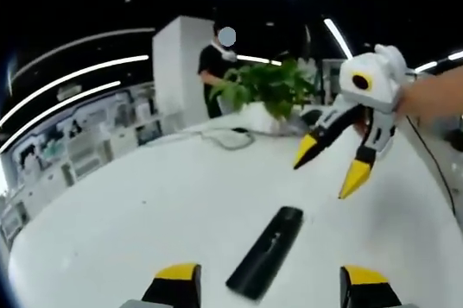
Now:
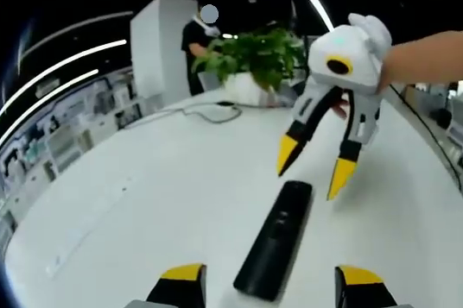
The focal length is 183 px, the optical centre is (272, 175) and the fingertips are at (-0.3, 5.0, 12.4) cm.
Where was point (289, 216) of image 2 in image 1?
[280, 237]
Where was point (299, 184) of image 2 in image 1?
[293, 210]
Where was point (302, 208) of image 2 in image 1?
[292, 230]
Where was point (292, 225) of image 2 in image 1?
[280, 244]
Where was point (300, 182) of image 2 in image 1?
[294, 209]
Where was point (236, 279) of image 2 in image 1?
[230, 280]
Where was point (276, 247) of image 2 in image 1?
[265, 259]
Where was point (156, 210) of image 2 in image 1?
[167, 223]
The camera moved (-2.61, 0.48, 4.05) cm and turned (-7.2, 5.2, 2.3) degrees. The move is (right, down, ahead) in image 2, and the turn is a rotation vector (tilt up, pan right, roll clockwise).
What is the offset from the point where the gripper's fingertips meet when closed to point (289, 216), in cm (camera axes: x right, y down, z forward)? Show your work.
Same point in image 1: (280, 237)
Lens distortion: small
Without the rotation = (280, 237) rotated by (7.2, -5.2, -2.3) degrees = (265, 212)
Disparity in x = 265 - 289 = -24 px
Pixels from centre = 265 - 272 = -7 px
Depth = (focal length * move right - pixels from centre * move ahead) / disparity = (183 * (-2.61) - (-7) * 4.05) / (-24) = (-477.63 - (-28.35)) / (-24) = -449.28 / (-24) = 18.7 cm
Right of the camera = (x - centre x) * depth / focal length = (289 - 272) * 18.7 / 183 = 1.7 cm
Down from the camera = (y - centre y) * depth / focal length = (216 - 175) * 18.7 / 183 = 4.2 cm
Offset = (right, down, depth) - fingertips = (1.7, 4.2, 18.7) - (-0.3, 5.0, 12.4) = (2.0, -0.8, 6.3) cm
Would the fingertips close on that exact spot? no
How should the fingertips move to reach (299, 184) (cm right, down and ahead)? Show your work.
Same point in image 1: (293, 210)
Lens distortion: small
Without the rotation = (293, 210) rotated by (7.2, -5.2, -2.3) degrees = (277, 186)
Disparity in x = 277 - 299 = -22 px
Pixels from centre = 277 - 272 = 5 px
Depth = (focal length * move right - pixels from centre * move ahead) / disparity = (183 * (-2.61) - 5 * 4.05) / (-22) = (-477.63 - 20.25) / (-22) = -497.88 / (-22) = 22.6 cm
Right of the camera = (x - centre x) * depth / focal length = (299 - 272) * 22.6 / 183 = 3.3 cm
Down from the camera = (y - centre y) * depth / focal length = (184 - 175) * 22.6 / 183 = 1.1 cm
Offset = (right, down, depth) - fingertips = (3.3, 1.1, 22.6) - (-0.3, 5.0, 12.4) = (3.6, -3.9, 10.2) cm
Would the fingertips close on that exact spot? no
